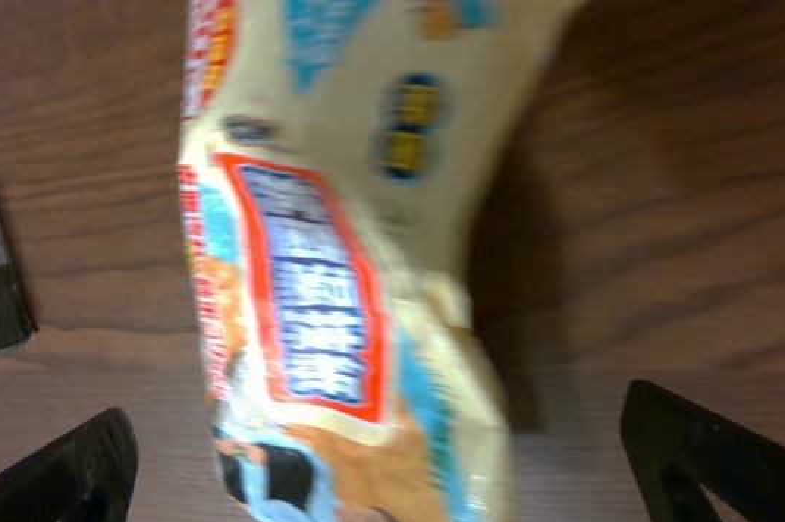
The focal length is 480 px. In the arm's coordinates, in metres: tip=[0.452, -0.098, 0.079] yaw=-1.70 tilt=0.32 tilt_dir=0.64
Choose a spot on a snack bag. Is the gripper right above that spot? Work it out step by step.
Snack bag: pixel (354, 94)
Where the gripper would land: (391, 370)
Gap right in the image ≈ -0.008 m
Gap up in the image ≈ 0.068 m
Image right, in the arm's axes = (cos(yaw), sin(yaw)) = (cos(-1.70), sin(-1.70)) = (-0.129, -0.992)
Image up, in the arm's axes = (-sin(yaw), cos(yaw)) = (0.992, -0.129)
Move = gap right × image right + gap up × image up = -0.008 × (-0.129, -0.992) + 0.068 × (0.992, -0.129) = (0.068, -0.001) m
Goal = tip + move = (0.452, -0.098) + (0.068, -0.001) = (0.520, -0.099) m
Distance to move = √(0.068² + (-0.001)²) = 0.068 m
Lined up (within 0.02 m)? 0.068 ≥ 0.02, so no
